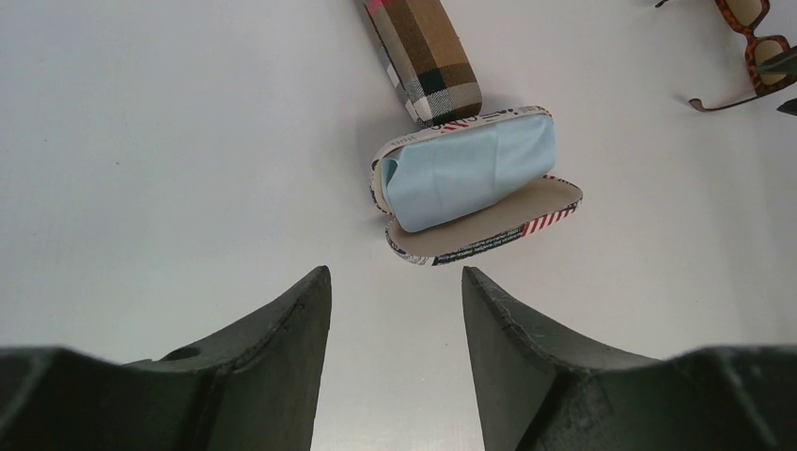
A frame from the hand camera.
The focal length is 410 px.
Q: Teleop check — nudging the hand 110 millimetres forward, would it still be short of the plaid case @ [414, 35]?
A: yes
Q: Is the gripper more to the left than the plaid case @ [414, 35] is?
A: yes
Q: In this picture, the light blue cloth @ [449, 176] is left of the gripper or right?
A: From what I can see, right.
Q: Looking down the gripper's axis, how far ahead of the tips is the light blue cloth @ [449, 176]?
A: I'd say 141 millimetres.
